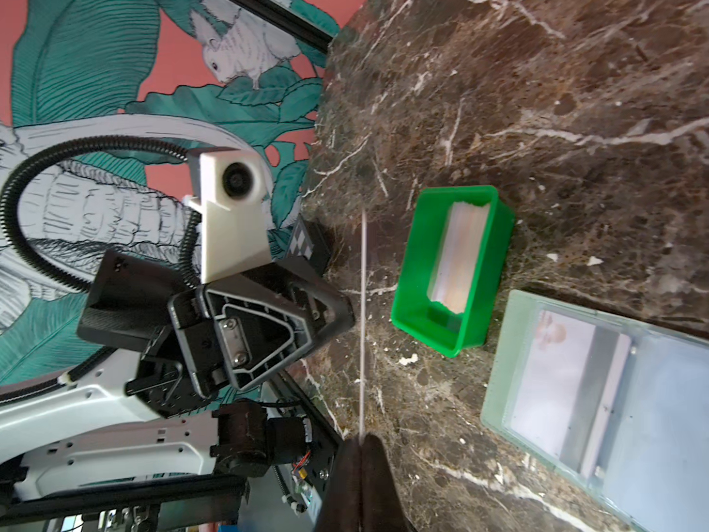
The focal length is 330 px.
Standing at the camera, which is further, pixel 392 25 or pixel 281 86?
pixel 281 86

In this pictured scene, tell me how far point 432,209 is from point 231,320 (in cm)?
21.8

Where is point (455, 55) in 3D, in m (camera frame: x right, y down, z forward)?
(0.119, -0.229, 0.381)

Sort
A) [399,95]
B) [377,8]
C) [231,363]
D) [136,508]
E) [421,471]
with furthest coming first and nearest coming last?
[136,508], [377,8], [399,95], [421,471], [231,363]

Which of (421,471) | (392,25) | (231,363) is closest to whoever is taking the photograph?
(231,363)

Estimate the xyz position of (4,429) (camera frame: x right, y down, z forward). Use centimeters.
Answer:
(-30.6, 13.3, 28.6)

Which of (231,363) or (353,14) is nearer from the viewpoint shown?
(231,363)

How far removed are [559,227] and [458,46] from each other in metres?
0.251

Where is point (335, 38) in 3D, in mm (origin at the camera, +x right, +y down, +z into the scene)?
(-45, -505, 776)

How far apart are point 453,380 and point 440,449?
6.2 cm

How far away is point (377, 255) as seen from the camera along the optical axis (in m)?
0.455

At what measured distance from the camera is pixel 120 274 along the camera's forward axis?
23.9 centimetres

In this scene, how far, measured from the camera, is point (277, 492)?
59.8 cm

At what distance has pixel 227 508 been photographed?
75.2 centimetres

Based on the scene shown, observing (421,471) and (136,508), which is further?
(136,508)

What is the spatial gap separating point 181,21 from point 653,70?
80.9 cm

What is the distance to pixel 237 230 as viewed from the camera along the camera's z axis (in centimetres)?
21.6

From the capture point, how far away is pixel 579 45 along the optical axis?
254mm

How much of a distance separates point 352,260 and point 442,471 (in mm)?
294

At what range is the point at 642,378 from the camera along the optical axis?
0.181 m

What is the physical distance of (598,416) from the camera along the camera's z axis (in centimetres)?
19.6

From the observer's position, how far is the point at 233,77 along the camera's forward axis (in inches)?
29.02

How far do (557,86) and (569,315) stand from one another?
17.5 cm
